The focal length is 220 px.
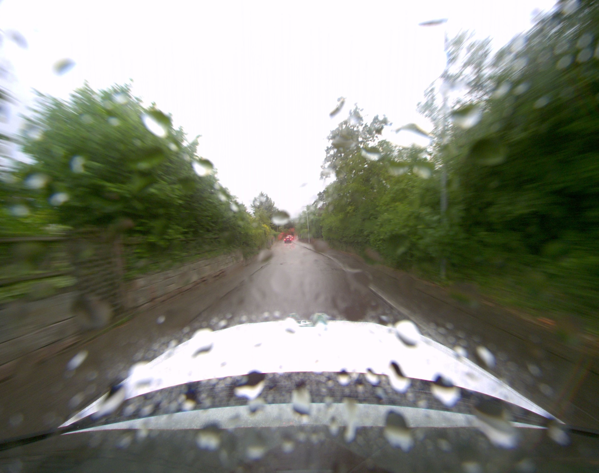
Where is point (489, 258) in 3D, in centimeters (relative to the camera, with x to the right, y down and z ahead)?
(424, 52, 511)

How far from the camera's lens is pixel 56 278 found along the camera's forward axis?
3098 mm

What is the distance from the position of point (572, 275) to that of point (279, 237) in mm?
72702

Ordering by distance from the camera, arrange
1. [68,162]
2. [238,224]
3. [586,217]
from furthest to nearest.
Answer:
[238,224] → [68,162] → [586,217]

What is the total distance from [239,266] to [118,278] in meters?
6.76

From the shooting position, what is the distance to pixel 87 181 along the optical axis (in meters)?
4.12

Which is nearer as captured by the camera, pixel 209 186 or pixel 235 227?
pixel 209 186

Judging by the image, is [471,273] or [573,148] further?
[471,273]

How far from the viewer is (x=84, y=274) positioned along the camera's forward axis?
12.2ft

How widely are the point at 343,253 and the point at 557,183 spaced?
13105 mm

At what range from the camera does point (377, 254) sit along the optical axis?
10.00 meters

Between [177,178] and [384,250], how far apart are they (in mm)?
6805

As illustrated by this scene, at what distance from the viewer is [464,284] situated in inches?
194

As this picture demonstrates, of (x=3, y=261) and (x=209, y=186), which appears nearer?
(x=3, y=261)

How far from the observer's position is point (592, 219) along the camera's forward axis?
293 centimetres

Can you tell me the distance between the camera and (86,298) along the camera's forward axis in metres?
3.55

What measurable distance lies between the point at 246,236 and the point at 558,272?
11666 mm

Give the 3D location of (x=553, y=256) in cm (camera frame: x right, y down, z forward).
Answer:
(369, 31, 331)

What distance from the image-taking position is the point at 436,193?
19.1 ft

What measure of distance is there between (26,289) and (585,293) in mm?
6963

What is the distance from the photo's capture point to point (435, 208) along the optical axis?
5780 millimetres

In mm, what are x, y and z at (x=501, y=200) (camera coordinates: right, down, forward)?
(3339, -582, 3782)

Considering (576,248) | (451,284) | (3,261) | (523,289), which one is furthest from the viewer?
(451,284)
